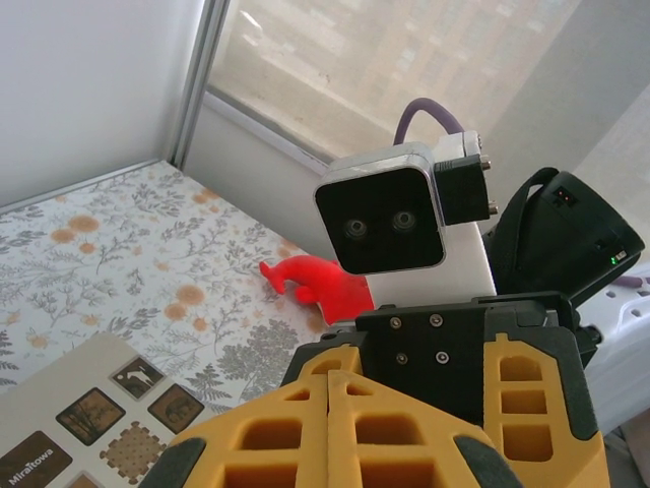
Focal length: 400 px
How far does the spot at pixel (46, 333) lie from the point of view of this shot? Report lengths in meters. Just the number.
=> 0.460
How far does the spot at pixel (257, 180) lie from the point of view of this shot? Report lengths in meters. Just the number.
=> 0.918
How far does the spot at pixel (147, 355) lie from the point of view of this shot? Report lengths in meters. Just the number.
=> 0.494
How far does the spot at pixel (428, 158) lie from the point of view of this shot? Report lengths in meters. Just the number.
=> 0.137
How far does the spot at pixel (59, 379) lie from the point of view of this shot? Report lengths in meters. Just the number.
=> 0.347
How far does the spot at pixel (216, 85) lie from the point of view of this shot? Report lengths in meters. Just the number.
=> 0.868
